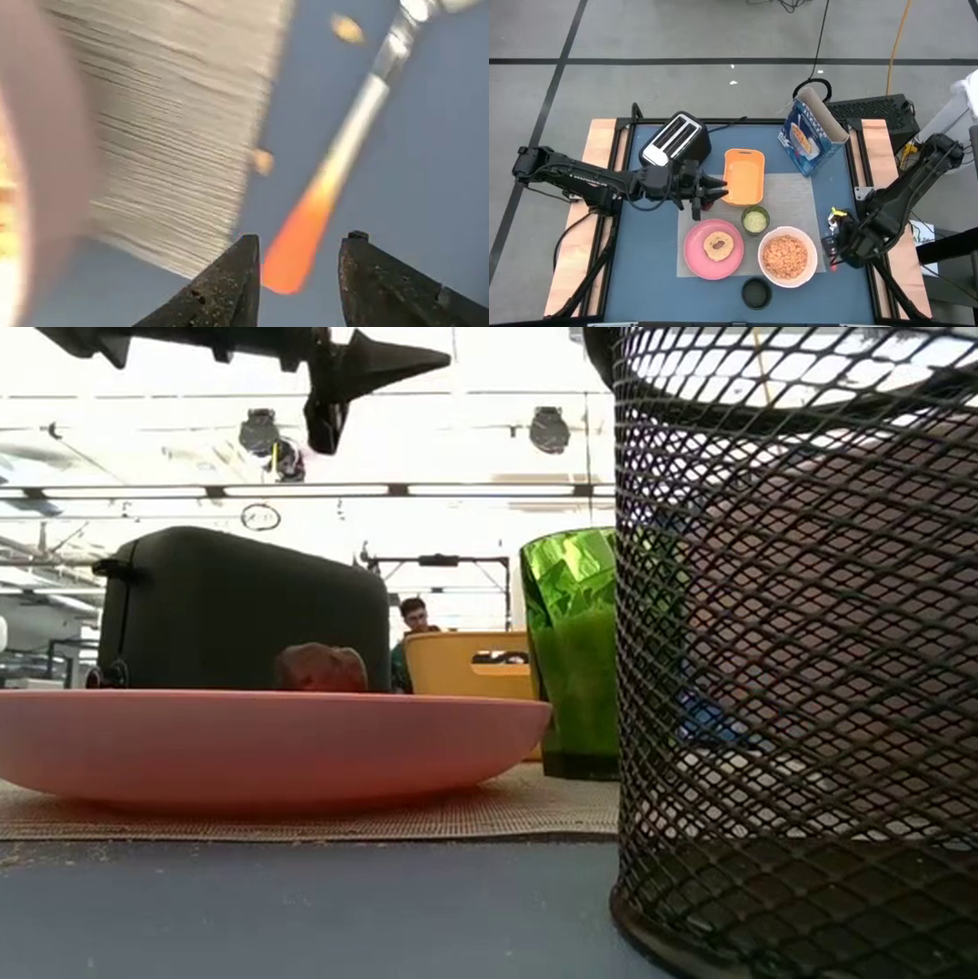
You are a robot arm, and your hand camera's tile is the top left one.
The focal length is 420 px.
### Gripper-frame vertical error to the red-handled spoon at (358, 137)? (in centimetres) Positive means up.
1.1

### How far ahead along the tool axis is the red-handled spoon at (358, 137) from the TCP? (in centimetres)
6.9

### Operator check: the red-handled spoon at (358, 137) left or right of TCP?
right

